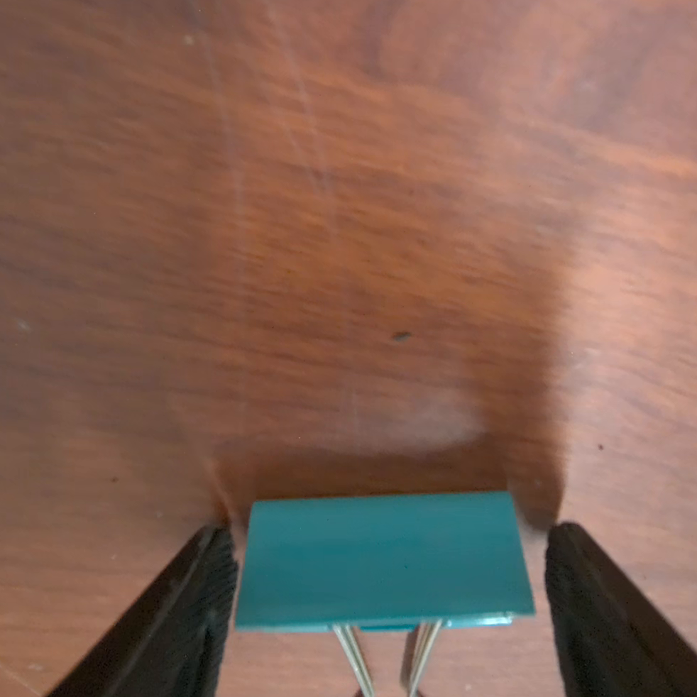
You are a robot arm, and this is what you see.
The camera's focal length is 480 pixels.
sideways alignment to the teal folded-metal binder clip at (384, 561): 0.1 in left
